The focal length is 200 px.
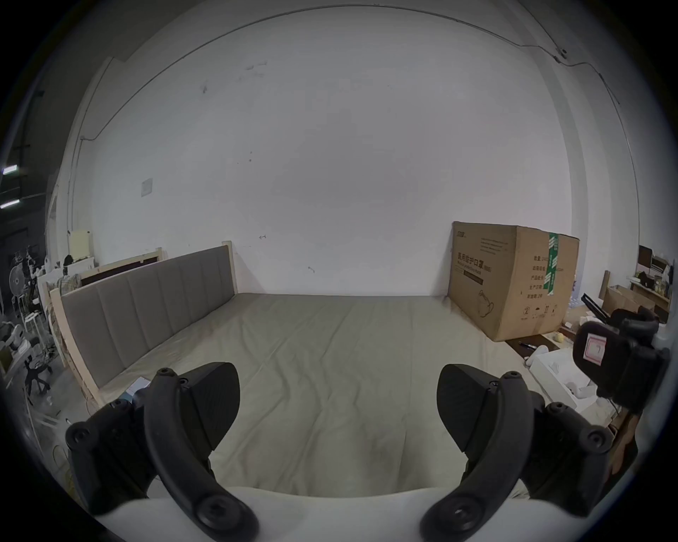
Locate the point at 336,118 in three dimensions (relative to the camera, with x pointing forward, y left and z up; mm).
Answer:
(1066, 21, 1004)

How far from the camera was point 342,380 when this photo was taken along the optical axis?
56.2 centimetres

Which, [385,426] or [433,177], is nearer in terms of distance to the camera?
[385,426]

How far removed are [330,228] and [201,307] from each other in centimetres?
92.2

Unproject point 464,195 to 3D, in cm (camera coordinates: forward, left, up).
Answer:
(110.3, -82.6, 50.4)

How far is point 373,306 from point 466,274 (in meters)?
0.573

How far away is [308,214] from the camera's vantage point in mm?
1237

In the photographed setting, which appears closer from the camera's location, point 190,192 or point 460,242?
point 460,242

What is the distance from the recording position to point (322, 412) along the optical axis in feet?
1.437

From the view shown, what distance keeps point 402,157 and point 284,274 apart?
1101 millimetres

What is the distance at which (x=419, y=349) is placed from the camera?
27.29 inches

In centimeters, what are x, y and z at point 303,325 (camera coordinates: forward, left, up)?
(90.8, 17.0, -25.1)

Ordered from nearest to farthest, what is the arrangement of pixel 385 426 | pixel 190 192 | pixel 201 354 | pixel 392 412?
pixel 385 426 → pixel 392 412 → pixel 201 354 → pixel 190 192

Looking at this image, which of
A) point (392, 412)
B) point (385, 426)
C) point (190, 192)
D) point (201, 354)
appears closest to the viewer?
point (385, 426)

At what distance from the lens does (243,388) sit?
0.497 m

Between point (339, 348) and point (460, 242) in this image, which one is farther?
point (460, 242)

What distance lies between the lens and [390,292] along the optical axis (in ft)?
4.282

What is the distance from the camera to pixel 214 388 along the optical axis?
67 mm

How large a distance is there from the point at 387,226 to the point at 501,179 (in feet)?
3.107

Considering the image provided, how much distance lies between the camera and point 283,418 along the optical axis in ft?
1.341

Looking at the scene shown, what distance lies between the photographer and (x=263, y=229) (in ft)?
4.210

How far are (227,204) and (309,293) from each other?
0.886m

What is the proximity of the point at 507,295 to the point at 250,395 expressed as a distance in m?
0.986
